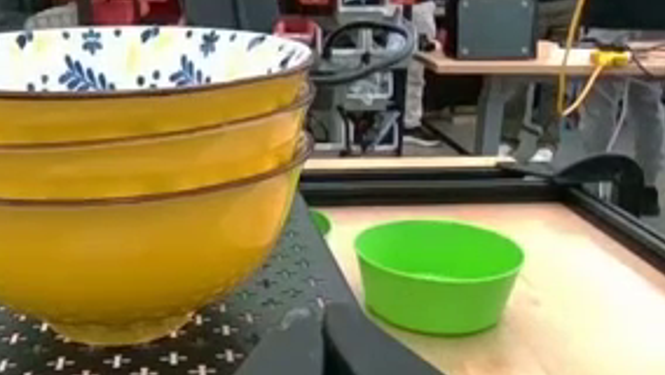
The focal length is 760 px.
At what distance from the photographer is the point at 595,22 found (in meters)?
3.08

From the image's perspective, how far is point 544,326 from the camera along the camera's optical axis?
0.57 meters

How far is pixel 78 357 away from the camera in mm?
217

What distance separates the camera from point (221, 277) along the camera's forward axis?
0.20m

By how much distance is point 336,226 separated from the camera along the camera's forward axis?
2.603 feet

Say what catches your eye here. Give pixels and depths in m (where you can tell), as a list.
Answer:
- table (609, 355): 0.538 m
- green bowl (439, 275)

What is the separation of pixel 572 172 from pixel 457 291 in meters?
0.41

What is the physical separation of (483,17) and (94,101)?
3.01m

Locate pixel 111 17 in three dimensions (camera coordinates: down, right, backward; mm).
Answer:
(-740, -967, -3230)

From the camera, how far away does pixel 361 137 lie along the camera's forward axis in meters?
3.23

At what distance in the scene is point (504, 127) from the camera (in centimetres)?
334.1

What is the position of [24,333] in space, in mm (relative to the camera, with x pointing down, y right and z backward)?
(46, -97, -228)

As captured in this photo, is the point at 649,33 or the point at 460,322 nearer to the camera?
the point at 460,322

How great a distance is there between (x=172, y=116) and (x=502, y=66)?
113.72 inches

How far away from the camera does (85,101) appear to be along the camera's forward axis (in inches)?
6.41

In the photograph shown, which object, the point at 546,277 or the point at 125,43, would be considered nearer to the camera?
the point at 125,43

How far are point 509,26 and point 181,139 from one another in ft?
9.87

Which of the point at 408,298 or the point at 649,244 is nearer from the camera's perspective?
the point at 408,298
